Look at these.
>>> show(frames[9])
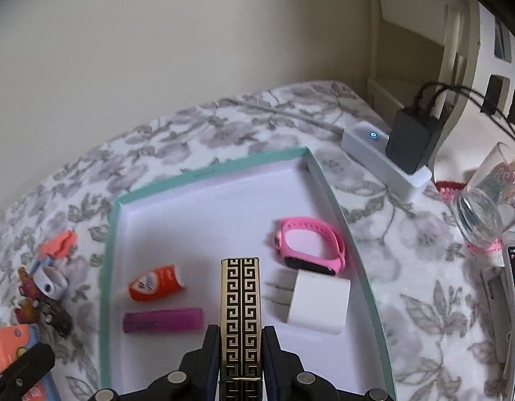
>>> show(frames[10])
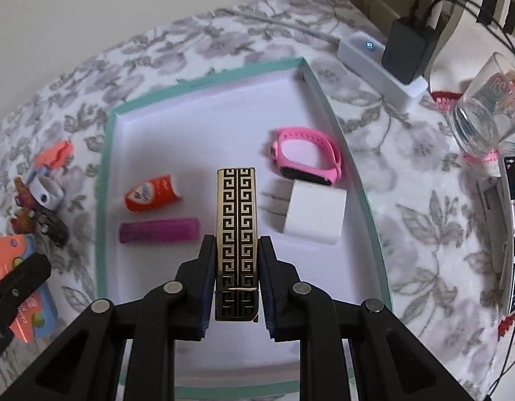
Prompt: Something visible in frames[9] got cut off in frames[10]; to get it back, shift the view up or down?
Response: up

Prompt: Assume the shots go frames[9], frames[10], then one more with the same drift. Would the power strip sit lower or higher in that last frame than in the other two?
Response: higher

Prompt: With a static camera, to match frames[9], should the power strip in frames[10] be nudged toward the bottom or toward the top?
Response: toward the bottom

